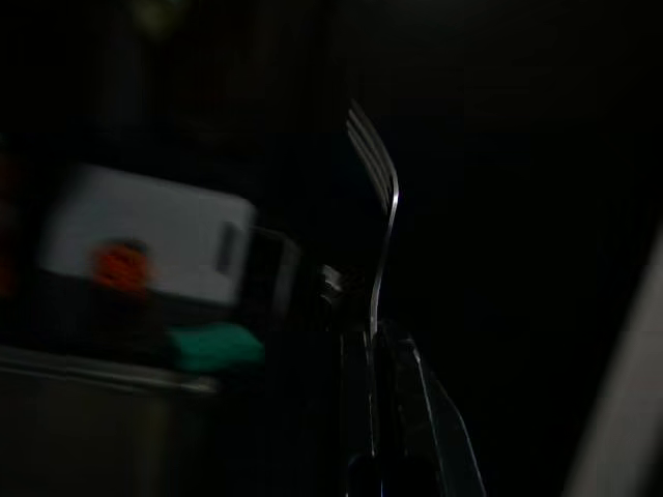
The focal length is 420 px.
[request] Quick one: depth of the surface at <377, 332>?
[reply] 9.4 cm.
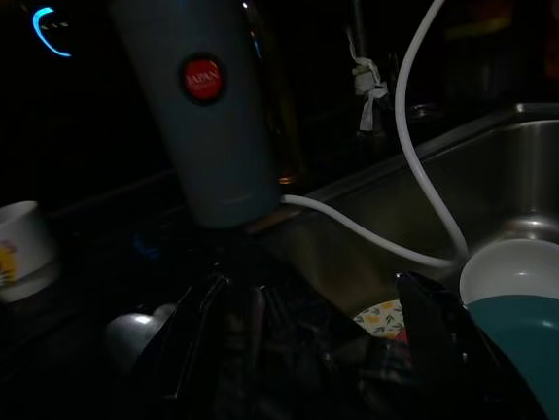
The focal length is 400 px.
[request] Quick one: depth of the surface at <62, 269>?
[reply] 44.2 cm.
